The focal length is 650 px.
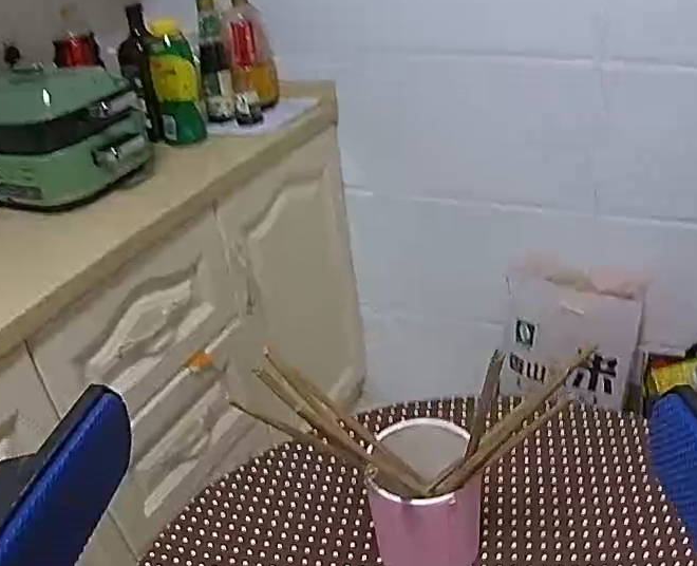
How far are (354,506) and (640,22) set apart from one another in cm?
87.1

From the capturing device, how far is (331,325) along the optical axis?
1414 mm

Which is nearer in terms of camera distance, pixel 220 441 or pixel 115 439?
pixel 115 439

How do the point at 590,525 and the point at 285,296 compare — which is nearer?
the point at 590,525

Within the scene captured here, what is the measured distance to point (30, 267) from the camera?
78.8 cm

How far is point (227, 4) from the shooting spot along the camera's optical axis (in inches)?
46.28

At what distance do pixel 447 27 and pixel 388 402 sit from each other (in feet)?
3.098

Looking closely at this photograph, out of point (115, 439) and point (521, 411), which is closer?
point (115, 439)

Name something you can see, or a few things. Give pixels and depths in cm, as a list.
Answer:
- white paper bag (569, 335): 111.3 cm
- thin brown wooden chopsticks (326, 419): 37.8 cm
- small pink cup (427, 520): 40.7 cm
- green cooking box (51, 139): 87.0 cm
- long cream kitchen counter (94, 261): 78.9 cm

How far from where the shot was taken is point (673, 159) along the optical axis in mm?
1021

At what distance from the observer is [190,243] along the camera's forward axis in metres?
0.959

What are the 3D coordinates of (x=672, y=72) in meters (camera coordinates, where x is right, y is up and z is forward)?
(0.540, 0.343, 0.948)

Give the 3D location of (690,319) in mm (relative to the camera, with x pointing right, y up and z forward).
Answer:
(666, -85, 1153)

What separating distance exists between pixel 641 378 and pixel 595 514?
0.816 m

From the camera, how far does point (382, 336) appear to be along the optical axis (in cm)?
153.6

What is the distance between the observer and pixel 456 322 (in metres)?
1.414

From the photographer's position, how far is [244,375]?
1.146 metres

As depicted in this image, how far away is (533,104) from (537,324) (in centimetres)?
39.6
